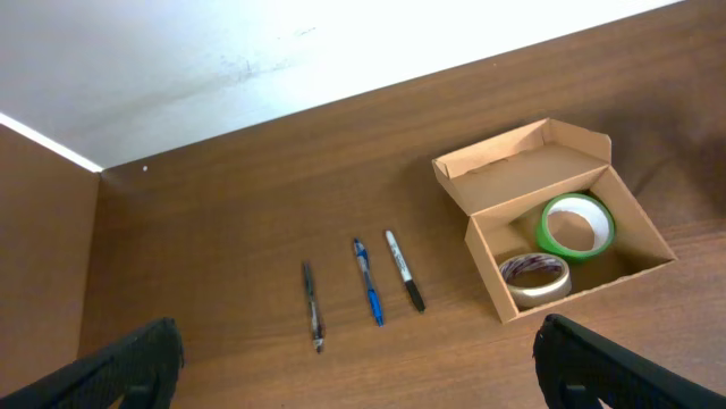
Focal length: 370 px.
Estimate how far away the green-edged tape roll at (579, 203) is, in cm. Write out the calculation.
True size ~ 9.4 cm
Opposite edges: (565, 258), (588, 196)
Apparent size = sqrt((588 - 565)**2 + (258 - 196)**2) = 66 px
Depth = focal length * true size / apparent size = 370 * 9.4 / 66 = 52.7 cm
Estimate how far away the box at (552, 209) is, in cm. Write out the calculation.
True size ~ 26.2 cm
Opposite edges: (517, 130), (590, 293)
Apparent size = sqrt((590 - 517)**2 + (293 - 130)**2) = 179 px
Depth = focal length * true size / apparent size = 370 * 26.2 / 179 = 54.2 cm
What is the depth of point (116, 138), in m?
0.70
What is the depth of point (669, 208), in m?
0.53
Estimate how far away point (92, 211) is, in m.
0.73
